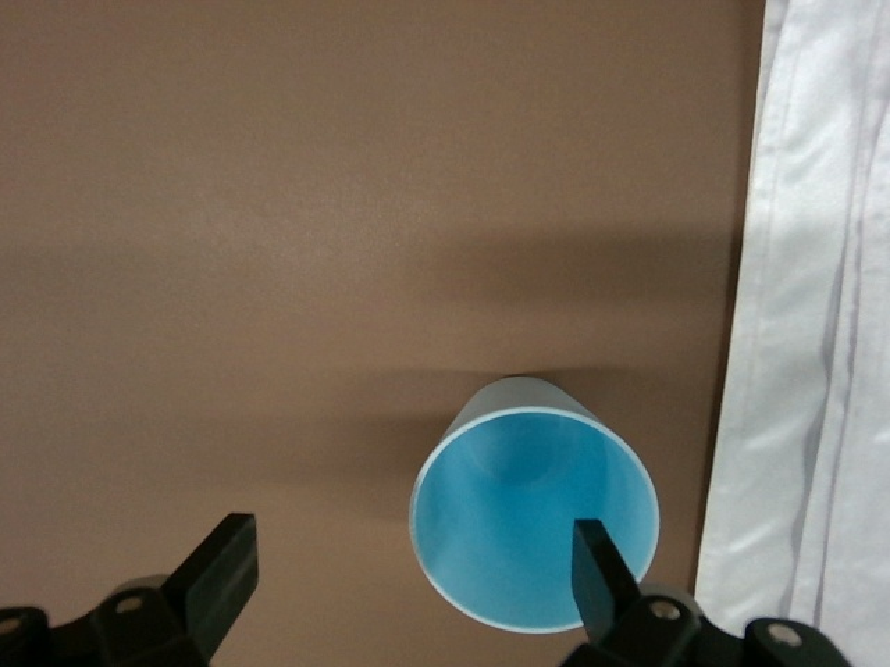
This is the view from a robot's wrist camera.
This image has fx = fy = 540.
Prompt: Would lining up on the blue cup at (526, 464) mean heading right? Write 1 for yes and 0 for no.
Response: 1

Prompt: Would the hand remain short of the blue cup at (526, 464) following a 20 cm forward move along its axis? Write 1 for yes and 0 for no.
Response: 0

